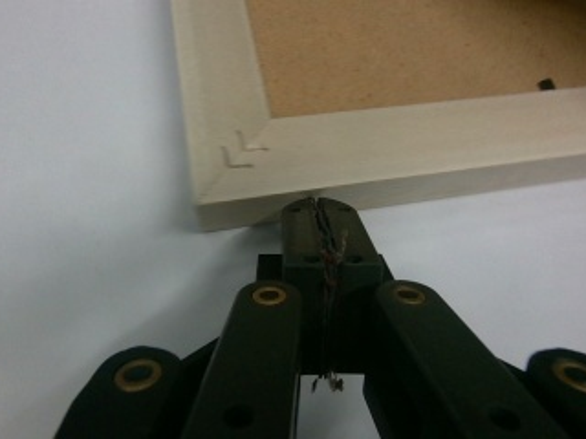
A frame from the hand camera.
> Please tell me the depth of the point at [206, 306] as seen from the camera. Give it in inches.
5.4 in
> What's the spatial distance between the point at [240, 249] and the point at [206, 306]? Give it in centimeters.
2.3 cm
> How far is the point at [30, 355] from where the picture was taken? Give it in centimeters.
12.5 cm
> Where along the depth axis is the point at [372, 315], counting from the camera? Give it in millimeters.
73 mm
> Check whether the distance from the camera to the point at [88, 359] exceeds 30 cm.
no
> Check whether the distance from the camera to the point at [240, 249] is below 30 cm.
yes
